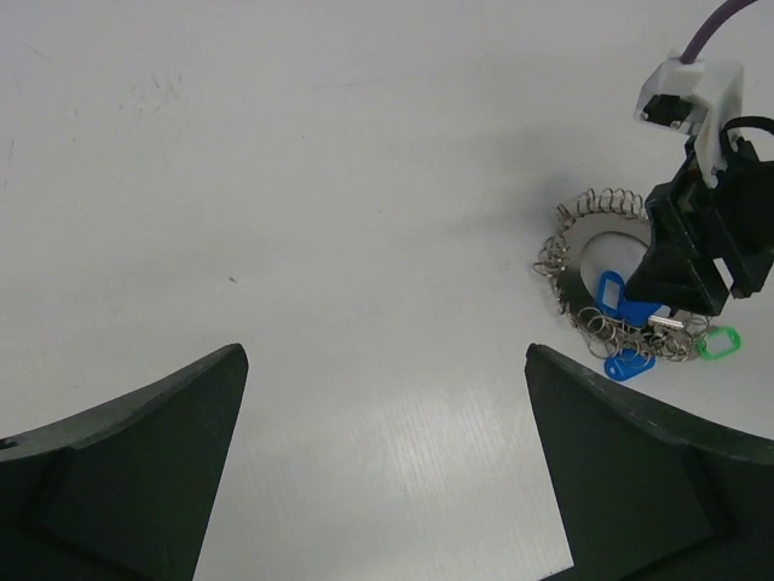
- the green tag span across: 25 mm
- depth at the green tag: 412 mm
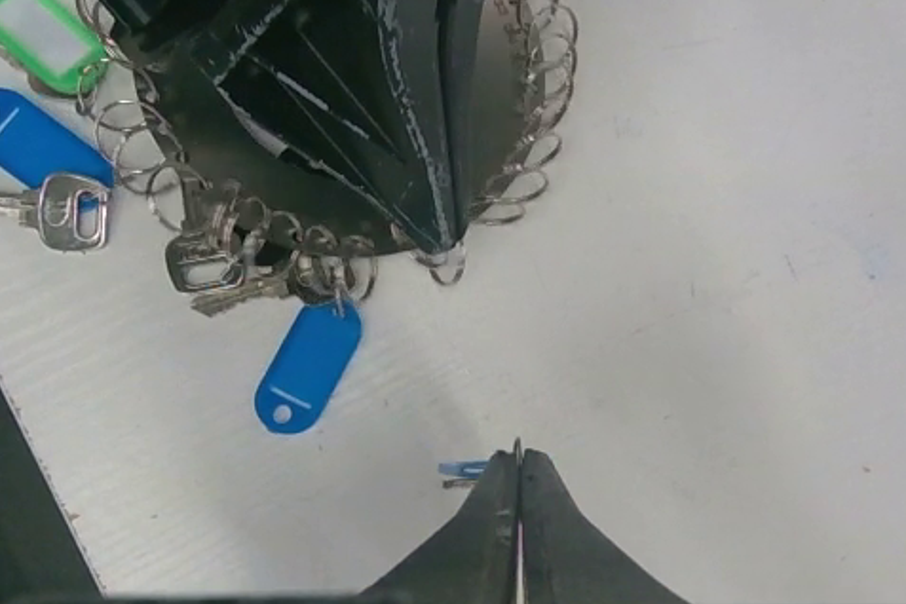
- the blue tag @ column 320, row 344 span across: 21 mm
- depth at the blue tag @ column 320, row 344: 244 mm
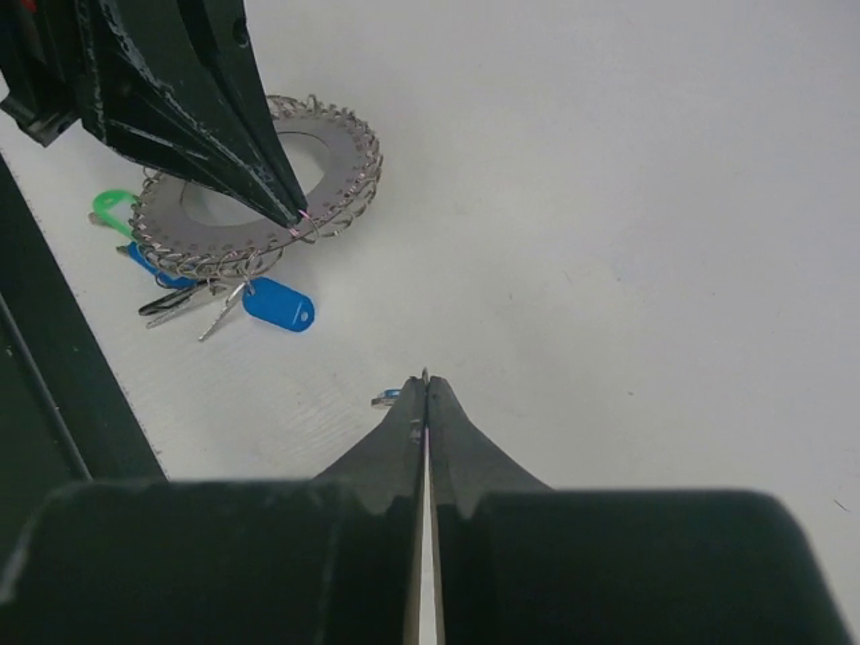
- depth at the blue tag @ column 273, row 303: 289 mm
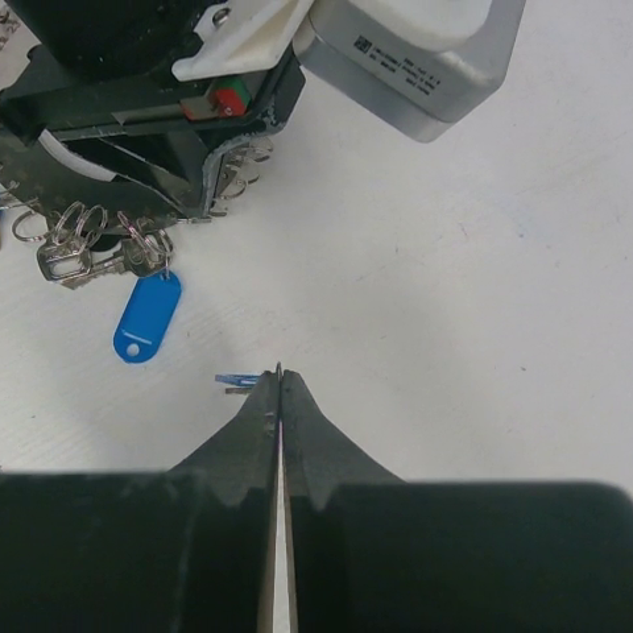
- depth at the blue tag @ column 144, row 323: 247 mm
